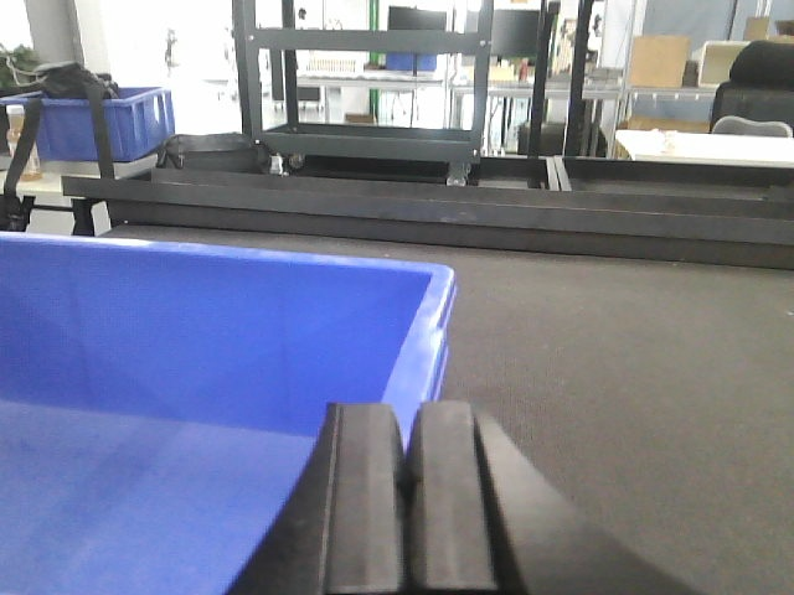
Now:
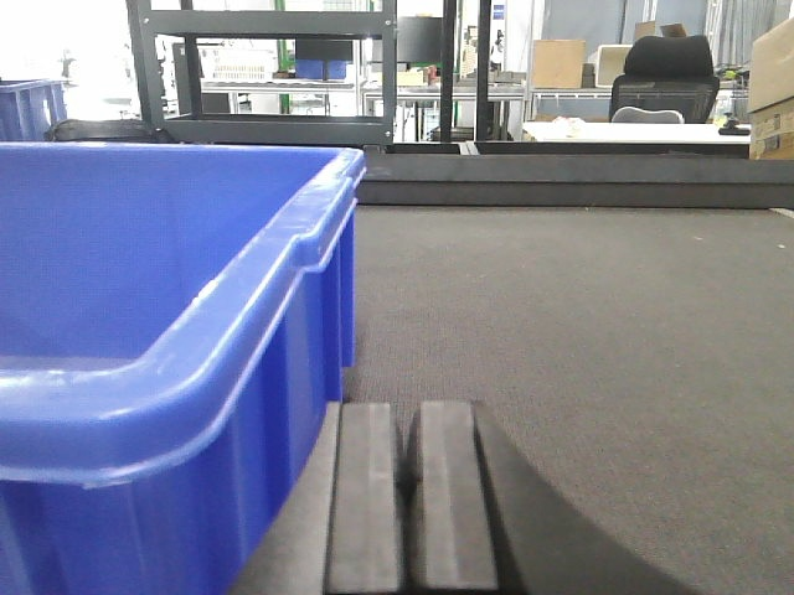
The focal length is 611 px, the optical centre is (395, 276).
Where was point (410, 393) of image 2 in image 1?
hidden
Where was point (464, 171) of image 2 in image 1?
[549, 220]
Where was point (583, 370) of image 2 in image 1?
[654, 478]
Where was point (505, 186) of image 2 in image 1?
[591, 234]
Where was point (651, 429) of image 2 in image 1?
[714, 559]
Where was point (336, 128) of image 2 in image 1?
[424, 145]
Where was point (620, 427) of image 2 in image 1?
[684, 553]
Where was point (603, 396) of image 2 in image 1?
[670, 514]
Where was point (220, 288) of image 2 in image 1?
hidden
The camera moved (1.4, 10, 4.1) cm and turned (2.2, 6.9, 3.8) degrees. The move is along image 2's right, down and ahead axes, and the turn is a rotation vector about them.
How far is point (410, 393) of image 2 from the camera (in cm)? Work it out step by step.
In image 1: hidden, so can't triangulate
Depth ≈ 44.7 cm
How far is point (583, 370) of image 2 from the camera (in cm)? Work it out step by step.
In image 1: (654, 478)
Lens distortion: small
Without the rotation = (654, 478) rotated by (-2.2, -6.9, -3.8) degrees = (587, 480)
Shift in y = 480 − 370 = 110 px
Pixels from centre = 480 − 276 = 204 px
Depth = (focal length × move down − pixels from centre × move ahead) ÷ shift = (611 × 10 − 204 × 4.1) ÷ 110 = (6110 − 836.4) ÷ 110 = 5273.6 ÷ 110 = 47.9 cm
